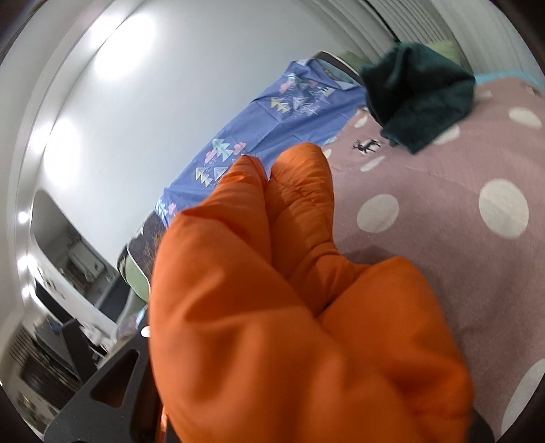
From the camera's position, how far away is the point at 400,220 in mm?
220

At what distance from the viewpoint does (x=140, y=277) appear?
52.59 inches

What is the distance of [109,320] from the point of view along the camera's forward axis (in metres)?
2.041

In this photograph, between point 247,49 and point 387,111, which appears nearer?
point 387,111

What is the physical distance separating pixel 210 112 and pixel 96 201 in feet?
4.053

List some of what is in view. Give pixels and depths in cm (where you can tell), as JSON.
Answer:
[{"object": "dotted pink bedspread", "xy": [443, 204], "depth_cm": 17.7}, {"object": "jacket", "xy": [290, 324]}, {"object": "dark green garment", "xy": [419, 92], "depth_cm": 24.9}]

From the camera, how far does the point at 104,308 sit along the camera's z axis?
6.900 ft

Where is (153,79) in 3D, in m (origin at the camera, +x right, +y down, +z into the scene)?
(-0.816, -0.993, 1.041)

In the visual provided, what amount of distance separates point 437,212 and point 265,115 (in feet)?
3.468

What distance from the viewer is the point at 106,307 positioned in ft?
7.030

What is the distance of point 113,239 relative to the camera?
1469 mm

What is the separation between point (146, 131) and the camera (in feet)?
3.861

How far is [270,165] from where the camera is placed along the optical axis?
41.85 inches

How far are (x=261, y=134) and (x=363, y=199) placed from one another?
2.894ft

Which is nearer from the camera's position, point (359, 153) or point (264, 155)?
point (359, 153)

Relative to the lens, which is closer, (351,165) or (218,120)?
(351,165)

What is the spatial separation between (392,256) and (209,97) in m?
1.355

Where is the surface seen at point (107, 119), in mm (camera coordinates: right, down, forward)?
(-1251, -790, 1098)
